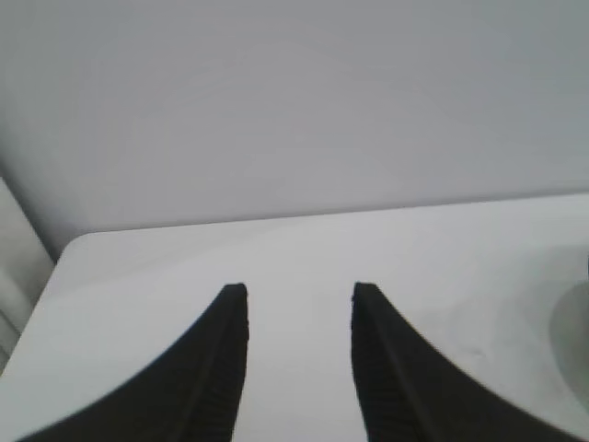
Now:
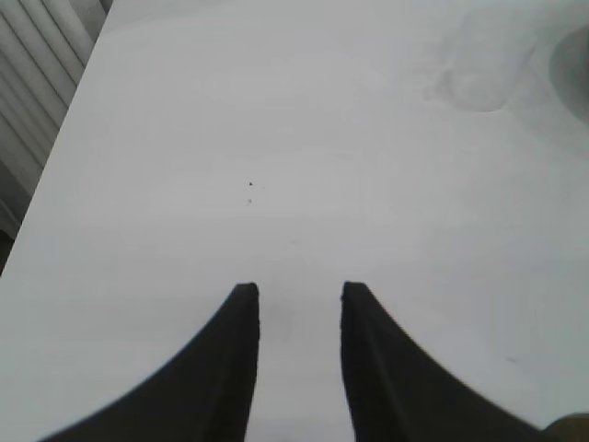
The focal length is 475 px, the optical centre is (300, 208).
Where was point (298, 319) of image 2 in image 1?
out of view
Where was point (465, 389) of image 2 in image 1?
on the gripper
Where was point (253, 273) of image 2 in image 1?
out of view
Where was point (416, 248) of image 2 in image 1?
out of view
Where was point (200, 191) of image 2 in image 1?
out of view
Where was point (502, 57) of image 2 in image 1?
[499, 340]
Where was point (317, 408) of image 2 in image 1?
out of view
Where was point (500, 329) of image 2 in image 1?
out of view
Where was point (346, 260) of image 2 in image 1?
out of view
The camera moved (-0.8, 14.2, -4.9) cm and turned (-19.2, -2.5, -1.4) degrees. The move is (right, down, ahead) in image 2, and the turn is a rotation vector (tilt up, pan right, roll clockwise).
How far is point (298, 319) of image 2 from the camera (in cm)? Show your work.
Same point in image 1: out of view, so can't triangulate
Depth ≈ 37.7 cm
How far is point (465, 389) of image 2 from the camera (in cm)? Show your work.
Same point in image 1: it moves with the camera, so can't triangulate
Depth ≈ 7.7 cm
